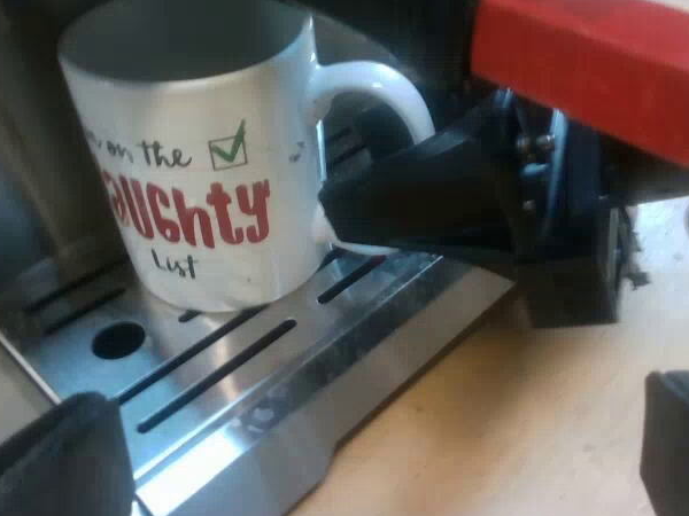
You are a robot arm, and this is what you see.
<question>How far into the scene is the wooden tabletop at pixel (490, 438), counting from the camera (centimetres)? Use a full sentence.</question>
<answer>From the lens, the wooden tabletop at pixel (490, 438) is about 27.9 centimetres away.</answer>
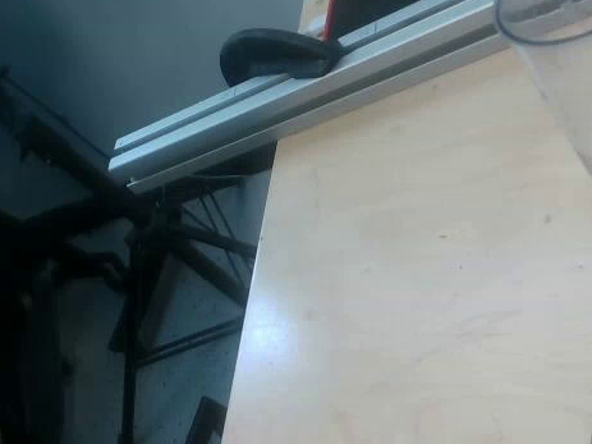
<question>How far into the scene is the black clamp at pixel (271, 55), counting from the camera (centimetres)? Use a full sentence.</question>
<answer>From the lens, the black clamp at pixel (271, 55) is about 45.9 centimetres away.</answer>
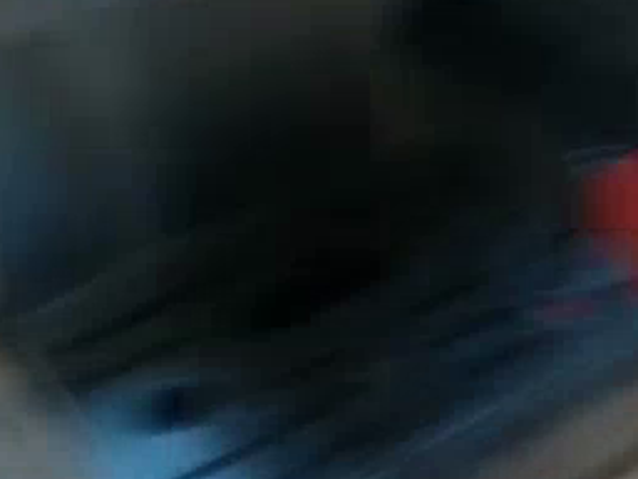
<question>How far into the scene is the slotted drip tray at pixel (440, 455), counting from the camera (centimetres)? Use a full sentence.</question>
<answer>From the lens, the slotted drip tray at pixel (440, 455) is about 41.1 centimetres away.</answer>
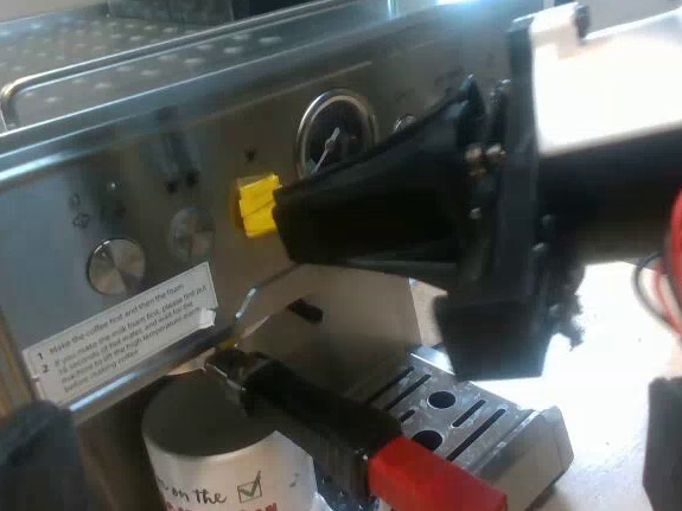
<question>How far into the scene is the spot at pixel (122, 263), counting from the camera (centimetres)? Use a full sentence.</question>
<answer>From the lens, the spot at pixel (122, 263) is about 23.5 centimetres away.</answer>
